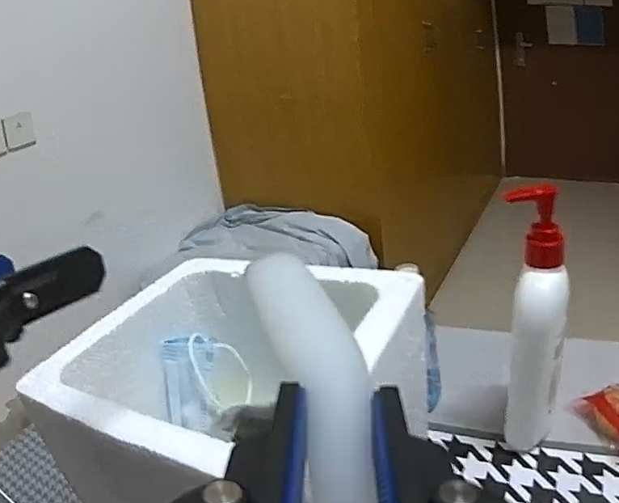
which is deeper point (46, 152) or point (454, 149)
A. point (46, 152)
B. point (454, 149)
B. point (454, 149)
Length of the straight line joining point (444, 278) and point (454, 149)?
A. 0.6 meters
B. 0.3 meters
A. 0.6 meters
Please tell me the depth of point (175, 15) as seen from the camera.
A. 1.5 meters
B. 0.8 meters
A. 1.5 meters
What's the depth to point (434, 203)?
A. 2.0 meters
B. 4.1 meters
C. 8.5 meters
A. 2.0 meters
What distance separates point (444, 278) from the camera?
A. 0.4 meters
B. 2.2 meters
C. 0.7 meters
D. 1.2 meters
B. 2.2 meters
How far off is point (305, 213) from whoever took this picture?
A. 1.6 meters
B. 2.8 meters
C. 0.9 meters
A. 1.6 meters
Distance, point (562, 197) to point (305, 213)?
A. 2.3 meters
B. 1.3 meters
A. 2.3 meters
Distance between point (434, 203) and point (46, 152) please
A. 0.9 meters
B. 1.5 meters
B. 1.5 meters
